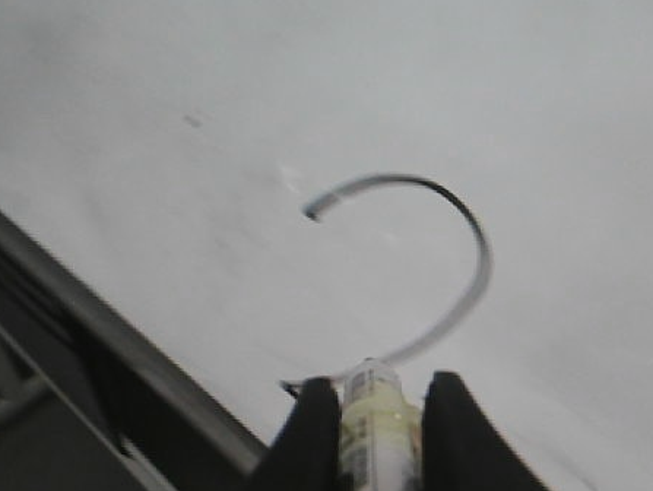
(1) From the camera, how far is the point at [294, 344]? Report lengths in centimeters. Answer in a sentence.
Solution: The estimated depth of the point at [294, 344] from the camera is 37.8 centimeters.
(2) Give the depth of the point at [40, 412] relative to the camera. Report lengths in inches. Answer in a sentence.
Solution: The distance from the camera to the point at [40, 412] is 54.2 inches.
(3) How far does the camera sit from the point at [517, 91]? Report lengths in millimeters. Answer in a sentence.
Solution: Along the camera's viewing axis, the point at [517, 91] is 324 millimeters out.
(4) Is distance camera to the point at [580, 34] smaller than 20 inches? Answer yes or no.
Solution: Yes.
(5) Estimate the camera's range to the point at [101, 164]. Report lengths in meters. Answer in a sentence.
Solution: The distance between the lens and the point at [101, 164] is 0.469 meters.
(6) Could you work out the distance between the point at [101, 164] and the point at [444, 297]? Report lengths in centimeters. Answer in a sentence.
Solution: distance from the point at [101, 164] to the point at [444, 297] is roughly 25.1 centimeters
